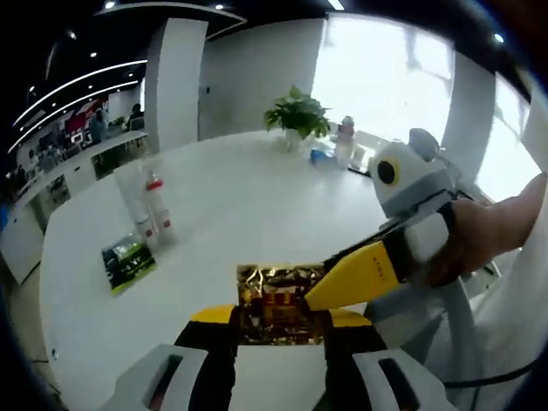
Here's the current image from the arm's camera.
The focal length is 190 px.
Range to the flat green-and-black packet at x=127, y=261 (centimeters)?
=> I'd say 28.6 centimeters.
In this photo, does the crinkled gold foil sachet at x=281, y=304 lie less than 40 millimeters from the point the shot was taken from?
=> no
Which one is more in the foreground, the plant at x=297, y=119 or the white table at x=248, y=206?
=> The white table is closest.
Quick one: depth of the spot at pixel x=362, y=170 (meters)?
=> Approximately 0.867 meters.
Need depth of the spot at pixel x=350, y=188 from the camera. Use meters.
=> The depth is 0.673 meters.
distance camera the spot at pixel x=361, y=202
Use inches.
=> Maybe 23.0 inches.
